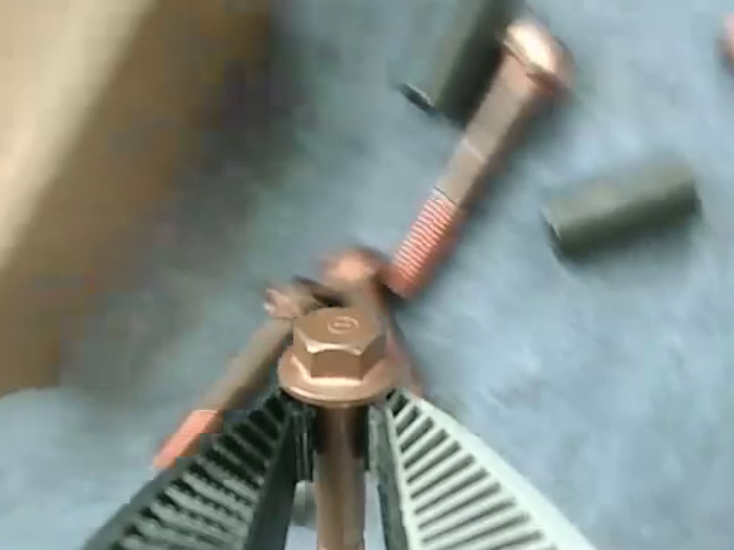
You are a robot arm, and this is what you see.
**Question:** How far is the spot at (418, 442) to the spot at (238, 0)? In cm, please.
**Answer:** Around 12.1 cm

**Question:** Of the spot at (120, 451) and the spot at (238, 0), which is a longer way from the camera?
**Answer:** The spot at (120, 451)

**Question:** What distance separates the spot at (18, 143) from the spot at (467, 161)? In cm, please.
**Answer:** Around 14.0 cm

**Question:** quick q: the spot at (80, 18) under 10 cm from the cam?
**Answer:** No

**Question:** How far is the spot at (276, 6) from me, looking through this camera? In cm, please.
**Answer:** Around 18.6 cm

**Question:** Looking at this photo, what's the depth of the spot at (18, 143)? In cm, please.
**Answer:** Around 20.7 cm

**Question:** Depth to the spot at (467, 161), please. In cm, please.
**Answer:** Around 17.2 cm

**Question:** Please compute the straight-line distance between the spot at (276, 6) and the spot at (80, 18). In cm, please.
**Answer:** Around 6.2 cm

